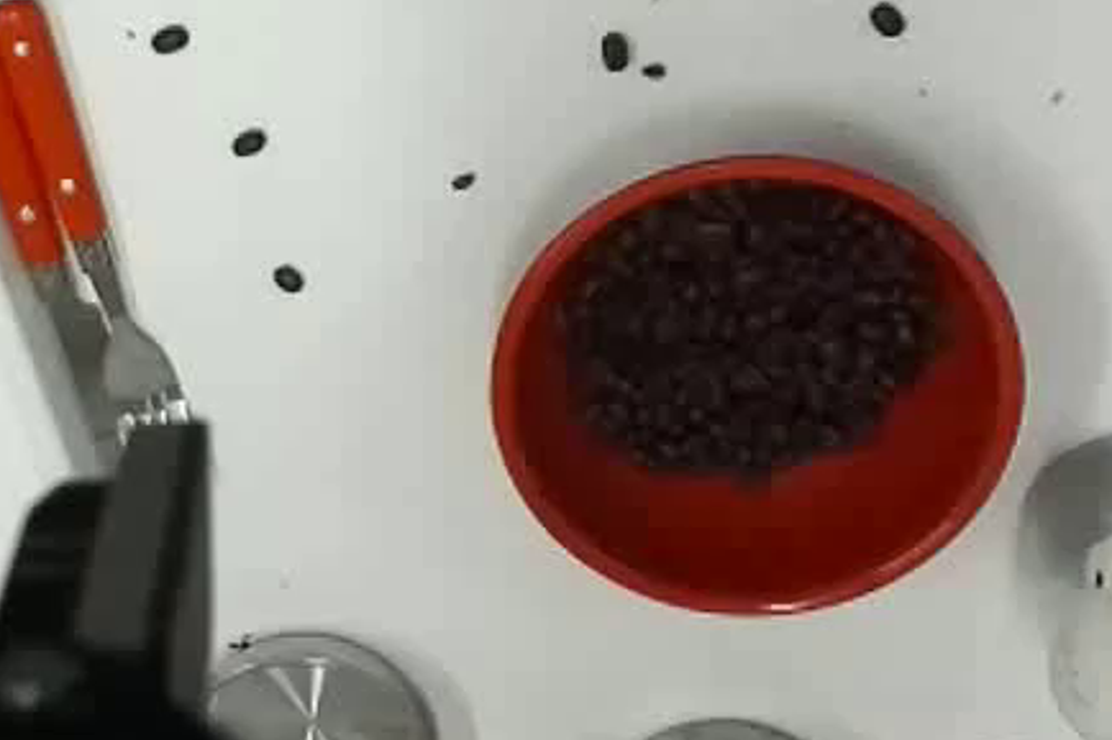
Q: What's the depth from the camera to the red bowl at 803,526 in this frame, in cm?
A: Roughly 64.7 centimetres.
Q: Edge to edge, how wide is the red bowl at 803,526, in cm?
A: Just about 16.9 centimetres.
